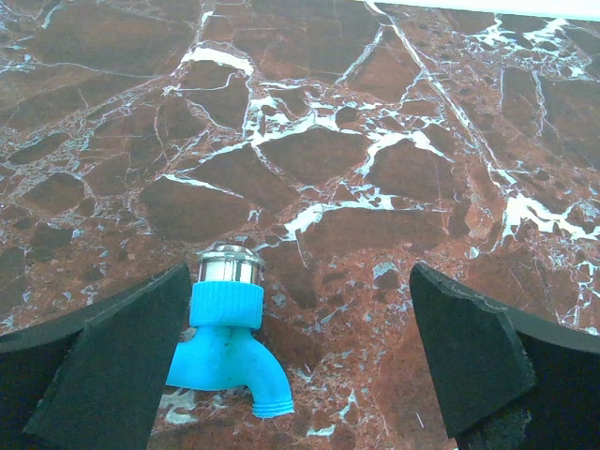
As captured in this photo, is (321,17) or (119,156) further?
(321,17)

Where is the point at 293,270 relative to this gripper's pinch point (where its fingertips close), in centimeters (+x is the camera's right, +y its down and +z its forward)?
(0.2, 1.0, 8.2)

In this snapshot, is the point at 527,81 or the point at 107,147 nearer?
the point at 107,147

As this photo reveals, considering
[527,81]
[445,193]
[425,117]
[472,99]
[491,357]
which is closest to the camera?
[491,357]

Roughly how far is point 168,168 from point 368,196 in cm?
14.6

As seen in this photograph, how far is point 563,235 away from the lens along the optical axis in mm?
275

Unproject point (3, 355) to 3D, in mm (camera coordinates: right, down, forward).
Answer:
(-50, 22, 61)

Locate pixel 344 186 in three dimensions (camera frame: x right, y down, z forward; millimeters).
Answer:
(32, -30, 272)

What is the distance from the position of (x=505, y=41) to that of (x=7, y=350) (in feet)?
1.65

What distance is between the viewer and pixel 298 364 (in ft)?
0.67

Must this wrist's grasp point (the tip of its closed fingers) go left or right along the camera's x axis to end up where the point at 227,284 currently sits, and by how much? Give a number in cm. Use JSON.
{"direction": "left", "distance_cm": 3.0}

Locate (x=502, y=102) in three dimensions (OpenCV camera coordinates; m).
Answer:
(0.195, -0.120, 0.352)

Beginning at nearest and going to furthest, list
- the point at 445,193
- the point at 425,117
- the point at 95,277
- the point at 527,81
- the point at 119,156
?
the point at 95,277, the point at 119,156, the point at 445,193, the point at 425,117, the point at 527,81

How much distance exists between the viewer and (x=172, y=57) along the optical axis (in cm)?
32.0

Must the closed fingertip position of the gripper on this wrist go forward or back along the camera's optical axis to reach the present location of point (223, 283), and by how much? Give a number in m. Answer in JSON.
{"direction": "forward", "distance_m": 0.031}

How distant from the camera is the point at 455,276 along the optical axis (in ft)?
0.80

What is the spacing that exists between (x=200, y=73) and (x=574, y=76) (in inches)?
15.39

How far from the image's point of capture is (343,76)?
0.34m

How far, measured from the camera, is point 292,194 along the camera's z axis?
262 millimetres

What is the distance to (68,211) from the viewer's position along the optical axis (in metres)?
0.23

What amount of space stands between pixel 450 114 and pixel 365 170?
0.377 ft

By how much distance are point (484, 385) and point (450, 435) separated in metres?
0.03

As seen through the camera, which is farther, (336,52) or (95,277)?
(336,52)

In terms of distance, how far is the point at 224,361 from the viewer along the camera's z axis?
0.574ft

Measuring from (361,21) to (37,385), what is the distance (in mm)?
424

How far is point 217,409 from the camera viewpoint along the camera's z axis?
0.610ft

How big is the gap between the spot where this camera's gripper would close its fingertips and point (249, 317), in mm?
46
